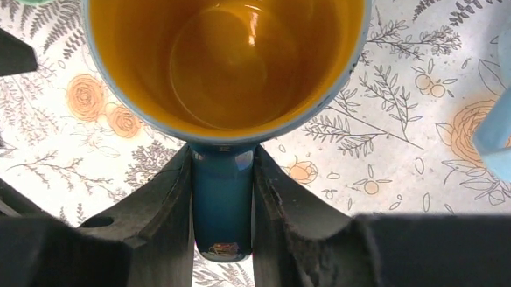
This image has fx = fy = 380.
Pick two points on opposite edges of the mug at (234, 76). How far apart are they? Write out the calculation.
Actual span ≈ 6.8 cm
Edges: (103, 76), (348, 76)
Apparent span = 348 − 103 = 245 px
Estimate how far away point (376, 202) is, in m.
0.255
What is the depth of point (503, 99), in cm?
19.4
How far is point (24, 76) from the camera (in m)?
0.330
